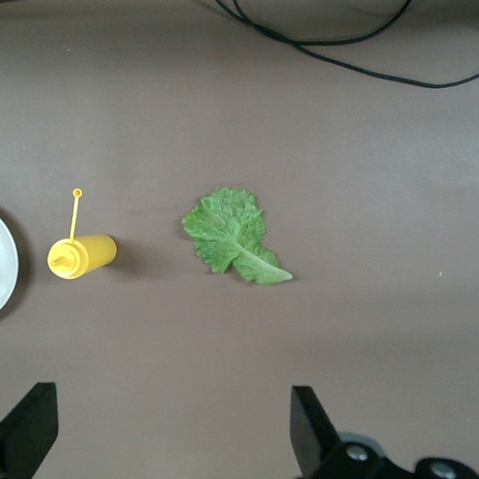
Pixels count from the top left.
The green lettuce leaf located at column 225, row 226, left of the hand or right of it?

Right, that's it.

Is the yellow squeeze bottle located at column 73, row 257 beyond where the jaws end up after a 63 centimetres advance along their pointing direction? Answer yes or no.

No

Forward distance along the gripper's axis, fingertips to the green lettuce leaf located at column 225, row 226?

That'd be 421 millimetres.

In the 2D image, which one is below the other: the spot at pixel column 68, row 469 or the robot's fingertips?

The spot at pixel column 68, row 469 appears below the robot's fingertips in the 2D image.

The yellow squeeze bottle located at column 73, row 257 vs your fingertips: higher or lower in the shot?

The yellow squeeze bottle located at column 73, row 257 is higher in the shot.

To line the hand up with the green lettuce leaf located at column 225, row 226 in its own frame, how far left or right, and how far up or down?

Move the gripper 45 millimetres right and 44 millimetres up.

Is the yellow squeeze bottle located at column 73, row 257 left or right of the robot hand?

Pretty sure it's left.

